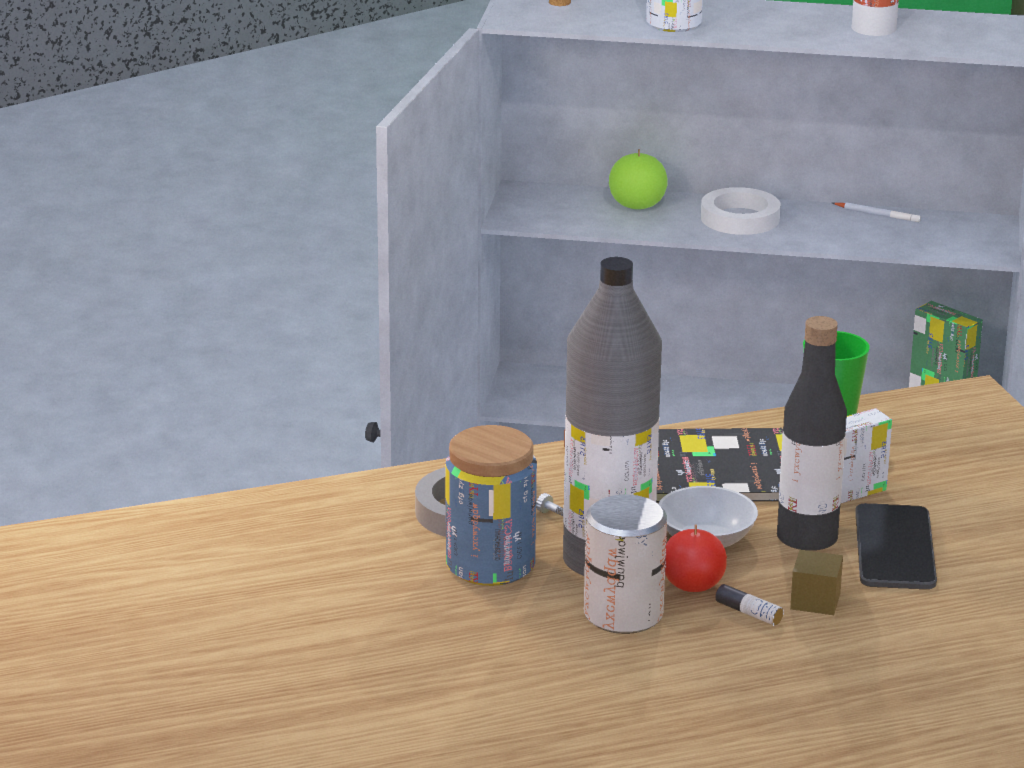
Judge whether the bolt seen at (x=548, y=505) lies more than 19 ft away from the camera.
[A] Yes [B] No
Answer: B
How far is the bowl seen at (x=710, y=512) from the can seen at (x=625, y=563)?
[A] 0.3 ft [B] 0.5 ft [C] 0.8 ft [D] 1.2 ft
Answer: C
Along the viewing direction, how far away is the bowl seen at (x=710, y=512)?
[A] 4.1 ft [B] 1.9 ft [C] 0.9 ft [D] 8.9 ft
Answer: D
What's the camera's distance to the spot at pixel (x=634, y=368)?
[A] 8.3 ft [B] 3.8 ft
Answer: A
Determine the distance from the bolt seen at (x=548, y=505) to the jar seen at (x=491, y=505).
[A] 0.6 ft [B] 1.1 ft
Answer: A
